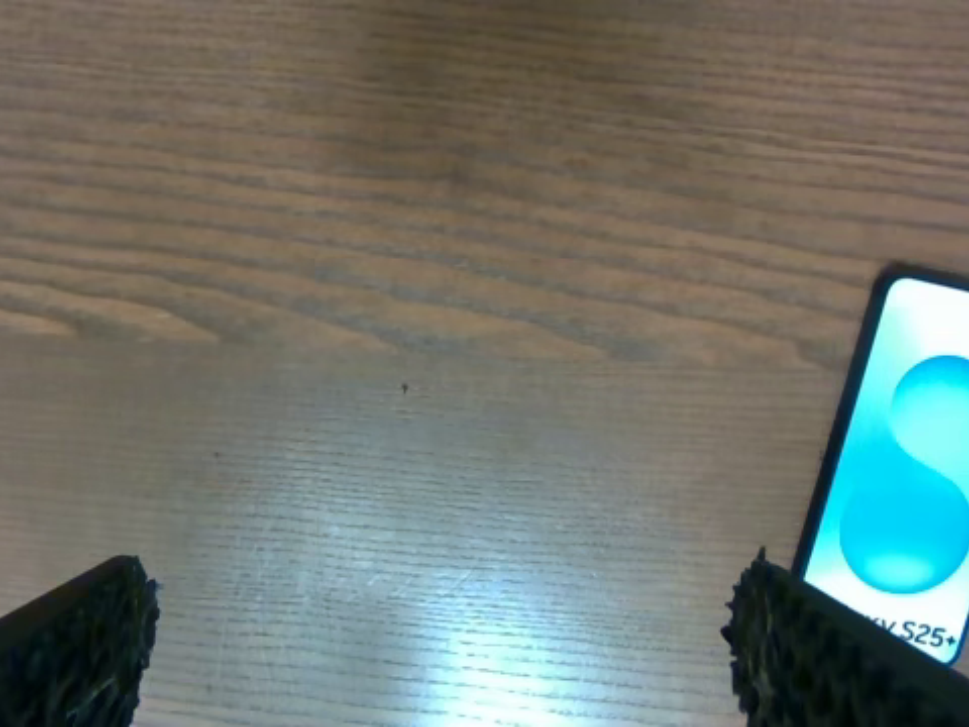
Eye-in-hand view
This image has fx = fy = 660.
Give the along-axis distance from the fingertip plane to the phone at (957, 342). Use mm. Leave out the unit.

171

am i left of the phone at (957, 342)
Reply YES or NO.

YES

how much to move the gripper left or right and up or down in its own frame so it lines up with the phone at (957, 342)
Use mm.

right: 207 and down: 36

